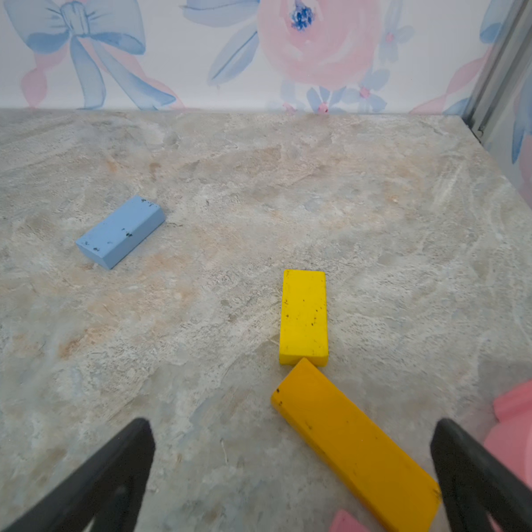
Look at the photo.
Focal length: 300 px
How far ahead along the tool axis is the dark yellow block at column 352, row 453 from the TCP?
(A) 1.9 cm
(B) 3.5 cm
(C) 1.0 cm
(D) 0.6 cm
Answer:
B
Tell me if the tool tip is pointed at the dark yellow block at column 352, row 453 with no more than 2.7 cm of miss.
(A) Yes
(B) No
Answer:
B
